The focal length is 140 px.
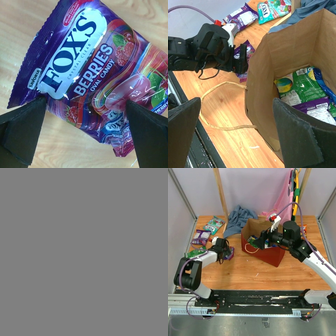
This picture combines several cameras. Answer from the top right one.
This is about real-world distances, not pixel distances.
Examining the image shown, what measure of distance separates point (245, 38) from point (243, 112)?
34.0 centimetres

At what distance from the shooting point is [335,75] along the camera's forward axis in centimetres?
33.7

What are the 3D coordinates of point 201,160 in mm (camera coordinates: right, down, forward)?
(-176, 265, 456)

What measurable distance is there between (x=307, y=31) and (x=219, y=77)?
39.4cm

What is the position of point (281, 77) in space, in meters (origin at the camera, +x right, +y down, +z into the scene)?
(0.100, -0.023, 0.473)

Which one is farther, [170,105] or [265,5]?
[265,5]

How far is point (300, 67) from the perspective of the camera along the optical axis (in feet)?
1.464

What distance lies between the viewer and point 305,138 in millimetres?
77

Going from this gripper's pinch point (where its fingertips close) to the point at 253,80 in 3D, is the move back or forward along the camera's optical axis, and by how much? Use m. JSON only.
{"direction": "forward", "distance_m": 0.126}

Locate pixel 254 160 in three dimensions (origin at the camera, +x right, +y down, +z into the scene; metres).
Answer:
(0.007, 0.236, 0.421)

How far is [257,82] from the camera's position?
0.973 feet

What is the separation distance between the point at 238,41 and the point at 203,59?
0.313 metres

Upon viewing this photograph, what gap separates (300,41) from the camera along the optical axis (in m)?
0.318

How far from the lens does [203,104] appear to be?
540 millimetres

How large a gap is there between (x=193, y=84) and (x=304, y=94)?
0.458 meters

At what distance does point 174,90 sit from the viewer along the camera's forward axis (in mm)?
608

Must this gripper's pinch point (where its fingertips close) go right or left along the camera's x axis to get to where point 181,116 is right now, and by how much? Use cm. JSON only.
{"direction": "left", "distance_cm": 3.6}

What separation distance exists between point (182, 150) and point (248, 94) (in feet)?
0.480

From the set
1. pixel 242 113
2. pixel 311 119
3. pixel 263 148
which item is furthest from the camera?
pixel 242 113

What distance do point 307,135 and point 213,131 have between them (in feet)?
1.547

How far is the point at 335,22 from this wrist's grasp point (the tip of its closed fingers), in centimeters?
23.2

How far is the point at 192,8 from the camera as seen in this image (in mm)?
603

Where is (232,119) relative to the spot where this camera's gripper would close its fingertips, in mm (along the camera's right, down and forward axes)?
(-54, 109, 342)

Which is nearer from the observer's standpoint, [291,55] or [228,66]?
[291,55]

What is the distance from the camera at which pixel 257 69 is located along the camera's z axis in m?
0.291

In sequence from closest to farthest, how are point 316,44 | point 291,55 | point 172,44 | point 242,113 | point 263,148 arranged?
point 172,44, point 316,44, point 291,55, point 263,148, point 242,113

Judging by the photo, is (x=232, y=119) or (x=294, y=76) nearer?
(x=294, y=76)
